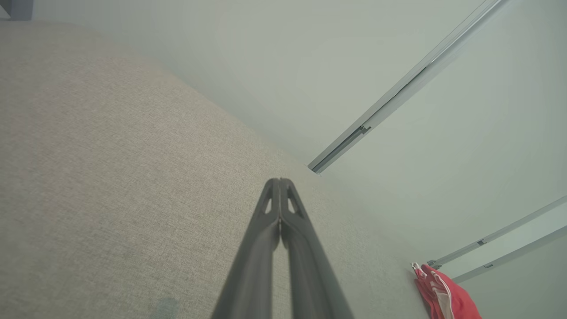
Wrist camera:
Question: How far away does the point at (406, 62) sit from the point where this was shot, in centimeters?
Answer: 63.2 centimeters

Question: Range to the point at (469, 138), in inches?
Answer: 30.1 inches

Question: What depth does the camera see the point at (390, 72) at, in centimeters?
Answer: 64.6 centimeters

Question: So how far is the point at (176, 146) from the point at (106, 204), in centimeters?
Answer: 10.9 centimeters

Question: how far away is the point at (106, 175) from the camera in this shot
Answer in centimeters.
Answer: 19.5 centimeters

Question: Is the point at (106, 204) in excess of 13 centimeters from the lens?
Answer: yes

